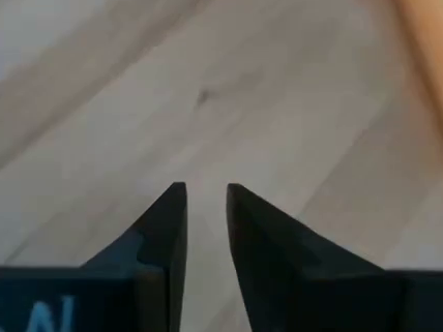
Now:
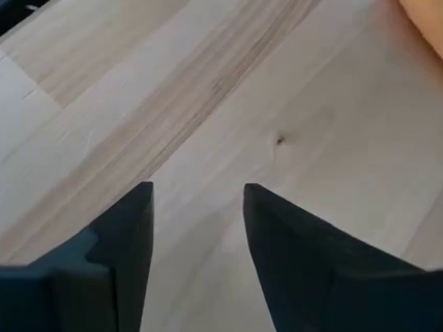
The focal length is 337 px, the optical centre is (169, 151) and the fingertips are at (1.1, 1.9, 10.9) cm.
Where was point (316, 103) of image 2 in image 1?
[244, 64]
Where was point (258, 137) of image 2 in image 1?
[183, 91]
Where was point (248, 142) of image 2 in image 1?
[173, 95]
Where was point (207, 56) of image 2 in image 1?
[137, 0]
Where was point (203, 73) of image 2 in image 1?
[130, 19]
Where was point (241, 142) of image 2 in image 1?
[164, 94]
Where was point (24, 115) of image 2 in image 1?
out of view
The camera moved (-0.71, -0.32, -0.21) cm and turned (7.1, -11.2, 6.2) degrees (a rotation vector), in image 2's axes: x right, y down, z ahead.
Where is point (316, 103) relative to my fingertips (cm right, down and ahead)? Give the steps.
Match in image 1: (244, 64)
Lens distortion: small, but there's too little parallax to triangulate reliably
Estimated depth ≈ 15.0 cm
Right of the camera = (x - centre x) * depth / focal length = (316 - 169) * 15.0 / 337 = 6.5 cm
Down from the camera = (y - centre y) * depth / focal length = (103 - 151) * 15.0 / 337 = -2.1 cm
Offset = (right, down, depth) - fingertips = (6.5, -2.1, 15.0) - (1.1, 1.9, 10.9) = (5.4, -4.0, 4.1) cm
Between the fingers? no
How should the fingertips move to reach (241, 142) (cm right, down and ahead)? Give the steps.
Match in image 1: (164, 94)
Lens distortion: small
With the camera's turn undone = (164, 94) rotated by (-7.1, 11.2, -6.2) degrees = (226, 133)
Parallax in x = 226 - 241 = -15 px
Pixels from centre = 226 - 169 = 57 px
Depth = (focal length * move right - pixels from centre * move ahead) / parallax = (337 * (-0.71) - 57 * (-0.21)) / (-15) = (-239.27 - (-11.97)) / (-15) = -227.3 / (-15) = 15.2 cm
Right of the camera = (x - centre x) * depth / focal length = (241 - 169) * 15.2 / 337 = 3.2 cm
Down from the camera = (y - centre y) * depth / focal length = (142 - 151) * 15.2 / 337 = -0.4 cm
Offset = (right, down, depth) - fingertips = (3.2, -0.4, 15.2) - (1.1, 1.9, 10.9) = (2.1, -2.3, 4.3) cm
Between the fingers? no
